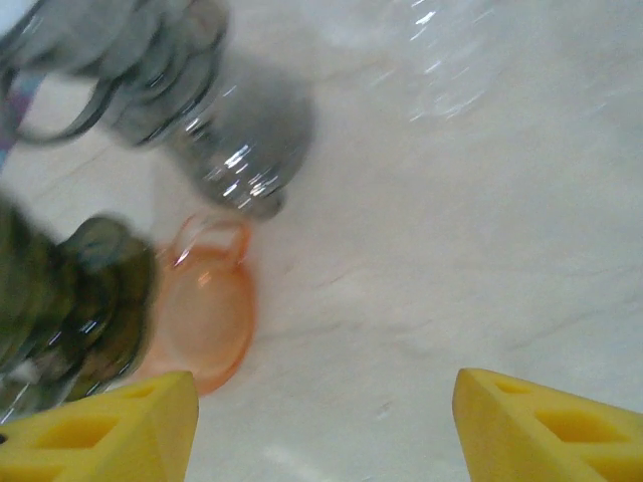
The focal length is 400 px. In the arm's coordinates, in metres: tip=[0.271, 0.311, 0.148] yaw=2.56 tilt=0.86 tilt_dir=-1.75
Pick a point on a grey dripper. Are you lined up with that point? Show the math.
Grey dripper: pixel (216, 110)
Spot straight below the gripper: (427, 378)
Error right in the picture ≈ -0.082 m
Error up in the picture ≈ 0.136 m
Picture right, in the arm's axes = (cos(yaw), sin(yaw)) = (cos(2.56), sin(2.56)) = (-0.836, 0.549)
Picture up, in the arm's axes = (-sin(yaw), cos(yaw)) = (-0.549, -0.836)
Move = error right × picture right + error up × picture up = -0.082 × (-0.836, 0.549) + 0.136 × (-0.549, -0.836) = (-0.006, -0.159) m
Target = tip + move = (0.271, 0.311) + (-0.006, -0.159) = (0.265, 0.152) m
Length of the move = √((-0.006)² + (-0.159)²) = 0.159 m
Lined up (within 0.02 m)? 0.159 ≥ 0.02, so no
